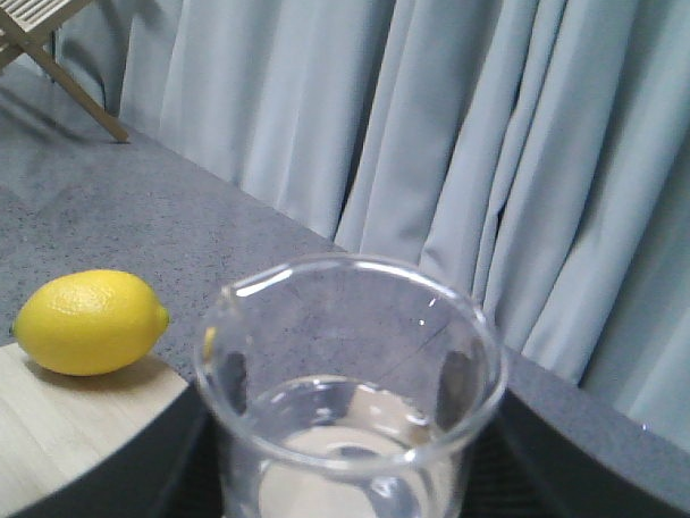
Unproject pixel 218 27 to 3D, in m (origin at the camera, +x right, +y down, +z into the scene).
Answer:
(-0.172, -0.314, 0.753)

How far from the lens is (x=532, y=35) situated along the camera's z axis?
0.508m

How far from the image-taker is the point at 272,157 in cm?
76.8

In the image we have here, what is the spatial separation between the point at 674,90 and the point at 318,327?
46.0 cm

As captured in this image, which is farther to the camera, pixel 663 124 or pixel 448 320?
pixel 663 124

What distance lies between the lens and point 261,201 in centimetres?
78.2

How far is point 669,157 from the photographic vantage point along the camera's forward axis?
46.4 centimetres

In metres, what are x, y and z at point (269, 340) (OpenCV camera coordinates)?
(-0.015, 0.016, 0.108)

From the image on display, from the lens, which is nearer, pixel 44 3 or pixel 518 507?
pixel 518 507

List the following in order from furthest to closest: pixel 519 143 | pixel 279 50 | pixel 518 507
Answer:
pixel 279 50 → pixel 519 143 → pixel 518 507

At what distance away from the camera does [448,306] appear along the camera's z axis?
10.1 cm

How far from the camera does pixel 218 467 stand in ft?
0.307

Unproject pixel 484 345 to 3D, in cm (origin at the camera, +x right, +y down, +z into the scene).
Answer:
(2.5, 1.5, 9.9)

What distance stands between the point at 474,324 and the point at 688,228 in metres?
0.476

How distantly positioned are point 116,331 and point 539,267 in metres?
0.402

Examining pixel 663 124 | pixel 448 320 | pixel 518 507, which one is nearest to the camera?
pixel 518 507

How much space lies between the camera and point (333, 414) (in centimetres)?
11.8

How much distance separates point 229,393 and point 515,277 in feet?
1.678

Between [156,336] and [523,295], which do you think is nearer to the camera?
[156,336]

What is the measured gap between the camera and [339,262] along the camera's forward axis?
0.107m

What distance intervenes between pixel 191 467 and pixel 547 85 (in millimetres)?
507

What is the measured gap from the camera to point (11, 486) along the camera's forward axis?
0.935 feet

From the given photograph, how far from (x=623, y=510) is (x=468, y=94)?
1.923 feet
